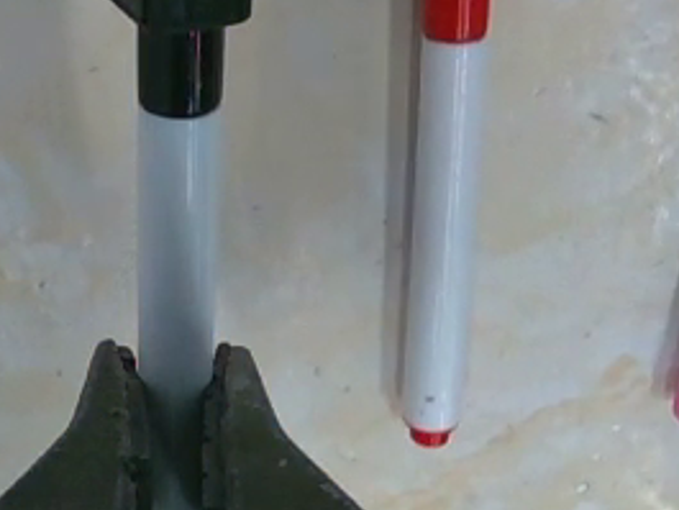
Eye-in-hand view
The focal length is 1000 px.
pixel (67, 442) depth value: 10.3cm
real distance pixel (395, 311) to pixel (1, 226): 6.6cm
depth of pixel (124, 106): 14.8cm
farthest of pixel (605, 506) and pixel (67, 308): pixel (605, 506)
